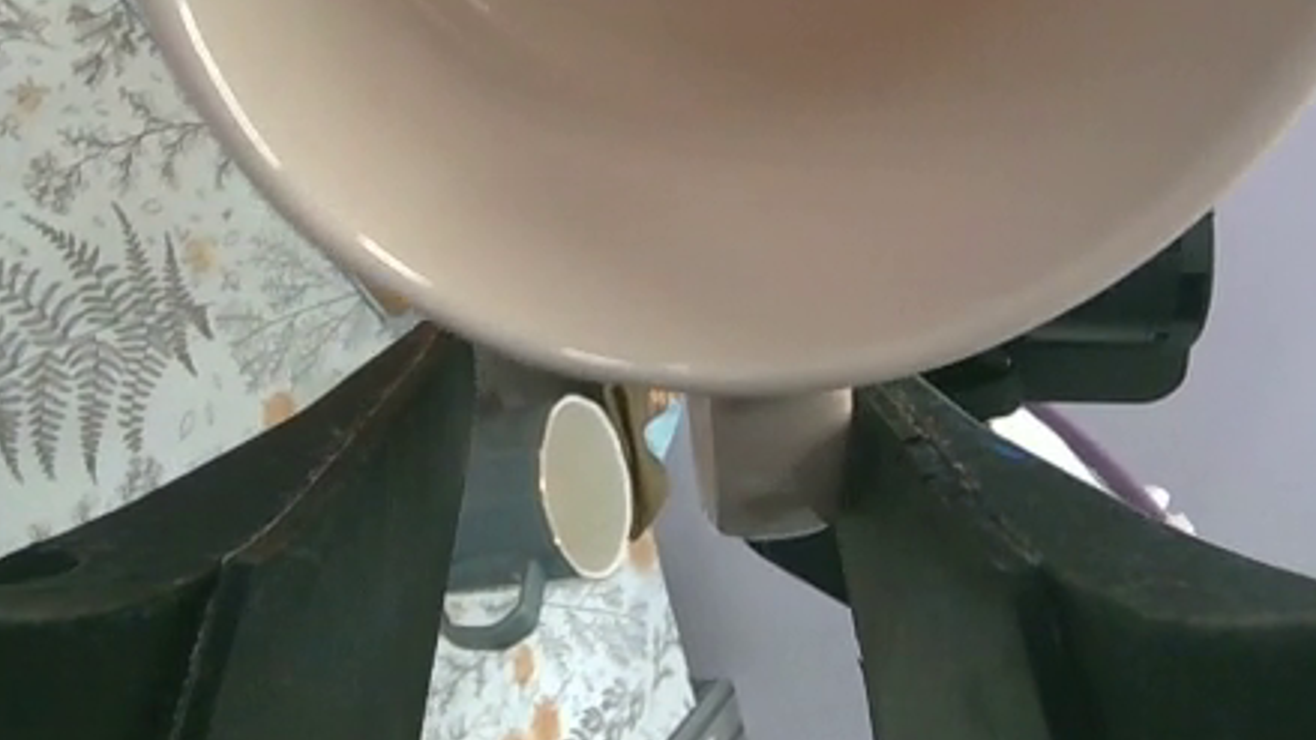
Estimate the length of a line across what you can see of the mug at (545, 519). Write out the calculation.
Physical span ≈ 10.5 cm
Edges: (526, 637), (566, 398)
Span in the image = √((566 − 526)² + (637 − 398)²) = 242 px
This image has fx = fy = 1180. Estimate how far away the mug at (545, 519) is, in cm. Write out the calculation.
Distance from the camera = focal length × physical span ÷ span in the image = 1180 × 10.5 ÷ 242 = 51.2 cm
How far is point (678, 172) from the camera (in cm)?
11.7
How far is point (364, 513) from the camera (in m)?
0.098
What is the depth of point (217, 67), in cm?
8.4
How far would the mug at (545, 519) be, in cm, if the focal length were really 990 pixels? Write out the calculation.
Distance from the camera = focal length × physical span ÷ span in the image = 990 × 10.5 ÷ 242 = 43.0 cm
